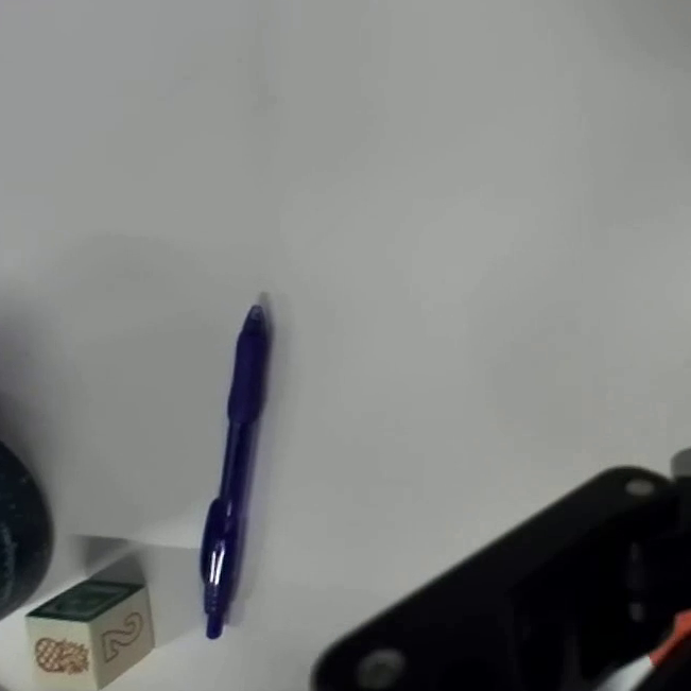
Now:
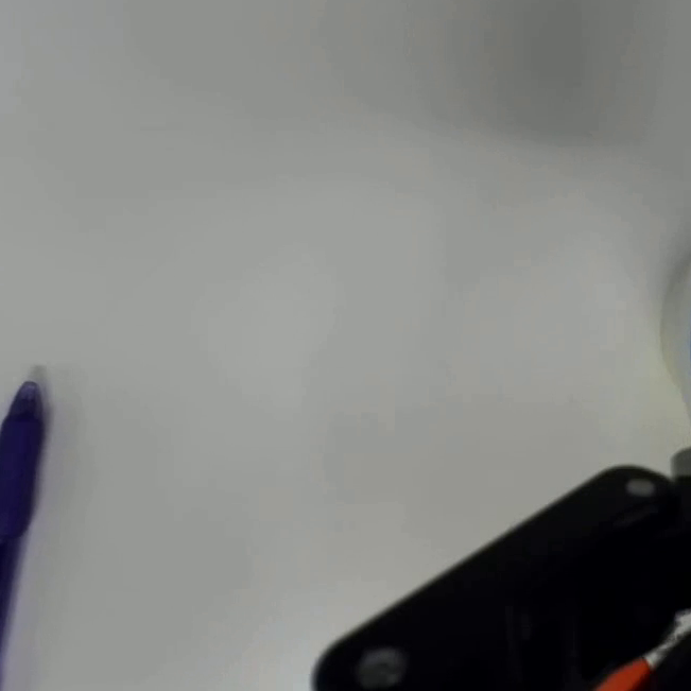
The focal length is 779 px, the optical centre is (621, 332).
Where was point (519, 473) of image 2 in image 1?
[636, 426]
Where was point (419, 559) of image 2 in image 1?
[544, 489]
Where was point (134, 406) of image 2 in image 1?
[328, 330]
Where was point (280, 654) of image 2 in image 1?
[432, 546]
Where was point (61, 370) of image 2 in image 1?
[280, 297]
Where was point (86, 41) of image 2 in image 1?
[292, 20]
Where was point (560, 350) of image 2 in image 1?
[682, 313]
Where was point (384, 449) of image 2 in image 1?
[518, 389]
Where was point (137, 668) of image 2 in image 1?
[332, 535]
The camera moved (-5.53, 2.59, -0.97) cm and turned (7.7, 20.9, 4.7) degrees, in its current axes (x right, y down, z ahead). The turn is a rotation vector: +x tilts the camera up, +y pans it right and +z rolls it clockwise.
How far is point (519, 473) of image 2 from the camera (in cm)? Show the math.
Same point in image 1: (636, 426)
Lens distortion: small
Corrected for the turn = (636, 426) rotated by (-7.7, -20.9, -4.7) degrees = (350, 556)
Disparity in x = 350 - 519 = -169 px
Pixels from centre = 350 - 621 = -271 px
Depth = (focal length * move right - pixels from centre * move ahead) / disparity = (779 * (-5.53) - (-271) * (-0.97)) / (-169) = (-4307.87 - 262.87) / (-169) = -4570.74 / (-169) = 27.0 cm
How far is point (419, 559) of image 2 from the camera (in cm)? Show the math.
Same point in image 1: (544, 489)
Lens distortion: small
Corrected for the turn = (544, 489) rotated by (-7.7, -20.9, -4.7) degrees = (243, 647)
Disparity in x = 243 - 419 = -176 px
Pixels from centre = 243 - 621 = -378 px
Depth = (focal length * move right - pixels from centre * move ahead) / disparity = (779 * (-5.53) - (-378) * (-0.97)) / (-176) = (-4307.87 - 366.66) / (-176) = -4674.53 / (-176) = 26.6 cm
